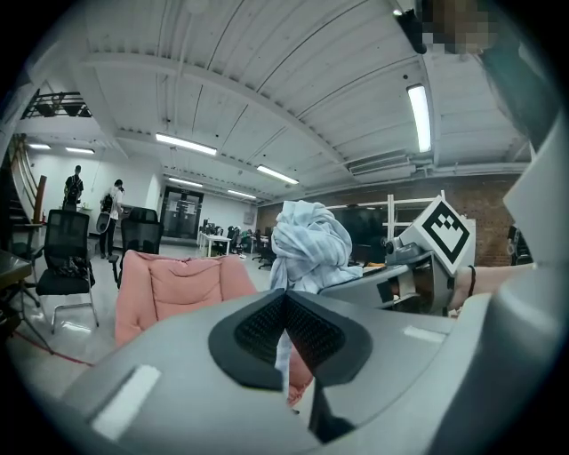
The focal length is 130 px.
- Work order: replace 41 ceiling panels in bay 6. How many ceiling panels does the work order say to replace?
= The work order says to replace 41 ceiling panels.
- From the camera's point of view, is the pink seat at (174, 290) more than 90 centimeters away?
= No.
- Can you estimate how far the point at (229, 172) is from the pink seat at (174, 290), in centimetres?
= 426.0
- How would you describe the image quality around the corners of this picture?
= Dark, with fisheye vignetting
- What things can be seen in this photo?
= A gripper, a bundled light-blue cloth, a pink chair, black office chairs, a black-and-white square marker, people in the background and ceiling lights are in view.
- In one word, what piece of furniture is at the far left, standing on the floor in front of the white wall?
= Chair
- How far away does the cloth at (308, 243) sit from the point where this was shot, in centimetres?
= 15.0
